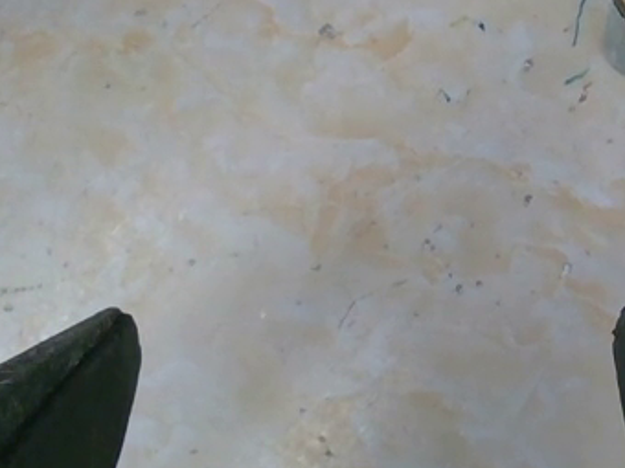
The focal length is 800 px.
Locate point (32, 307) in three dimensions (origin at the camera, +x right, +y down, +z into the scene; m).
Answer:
(-0.111, 0.029, 0.332)

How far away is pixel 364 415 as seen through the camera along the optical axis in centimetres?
28.9

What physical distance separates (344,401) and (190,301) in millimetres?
73

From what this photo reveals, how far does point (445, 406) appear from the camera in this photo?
0.283 m

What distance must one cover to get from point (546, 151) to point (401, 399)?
0.109 m

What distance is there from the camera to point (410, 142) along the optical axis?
0.312 meters

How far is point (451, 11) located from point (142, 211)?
5.94 inches

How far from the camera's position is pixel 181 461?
0.986ft

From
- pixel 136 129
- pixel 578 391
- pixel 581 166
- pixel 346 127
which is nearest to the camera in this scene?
pixel 578 391

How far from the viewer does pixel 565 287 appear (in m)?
0.283

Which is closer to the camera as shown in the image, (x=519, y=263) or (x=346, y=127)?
(x=519, y=263)

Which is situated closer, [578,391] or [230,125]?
[578,391]

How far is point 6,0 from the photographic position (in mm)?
376

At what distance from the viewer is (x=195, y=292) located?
1.039ft

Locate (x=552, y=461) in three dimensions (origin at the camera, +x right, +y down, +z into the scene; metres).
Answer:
(0.083, 0.079, 0.269)

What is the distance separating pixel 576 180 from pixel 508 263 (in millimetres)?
41

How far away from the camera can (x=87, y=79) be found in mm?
355

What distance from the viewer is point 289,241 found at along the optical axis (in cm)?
31.3

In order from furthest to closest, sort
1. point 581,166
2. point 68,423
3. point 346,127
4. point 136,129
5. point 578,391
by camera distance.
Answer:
1. point 136,129
2. point 346,127
3. point 581,166
4. point 578,391
5. point 68,423

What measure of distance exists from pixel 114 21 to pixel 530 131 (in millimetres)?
189

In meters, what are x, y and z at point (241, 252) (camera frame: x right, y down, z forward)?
(-0.027, 0.007, 0.317)

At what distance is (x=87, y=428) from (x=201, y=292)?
18.8 centimetres

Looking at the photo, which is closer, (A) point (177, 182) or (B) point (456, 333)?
(B) point (456, 333)
